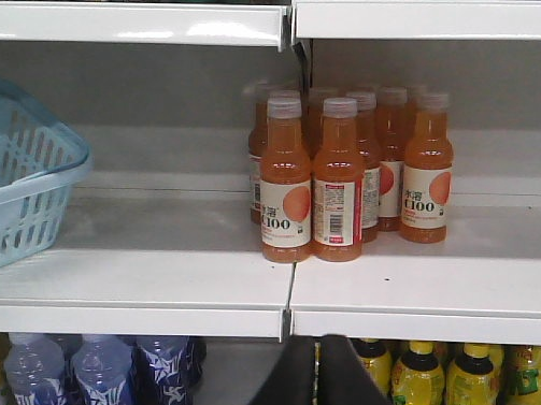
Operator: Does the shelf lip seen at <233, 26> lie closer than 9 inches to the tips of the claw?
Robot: No
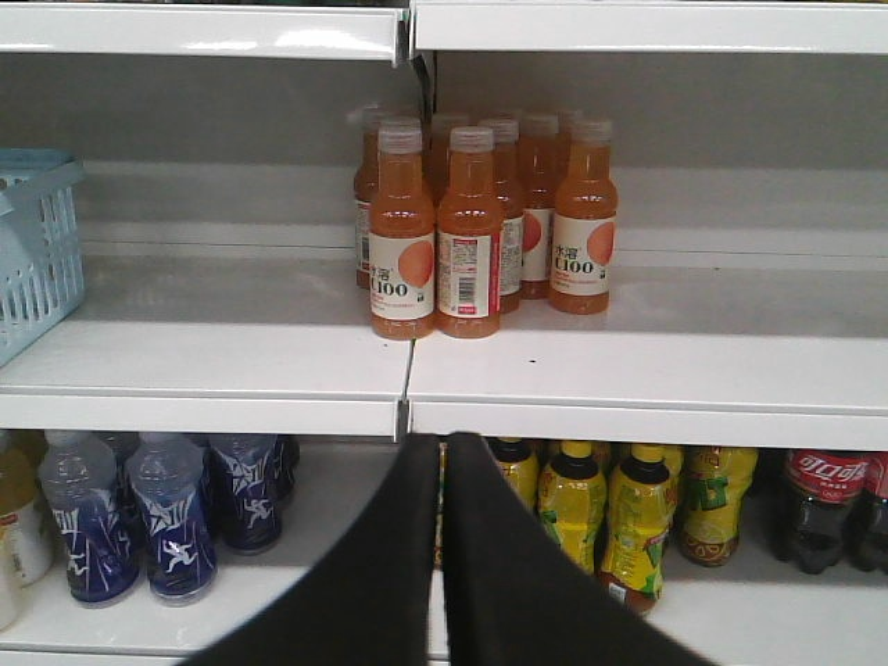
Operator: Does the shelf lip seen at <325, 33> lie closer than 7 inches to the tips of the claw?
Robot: No
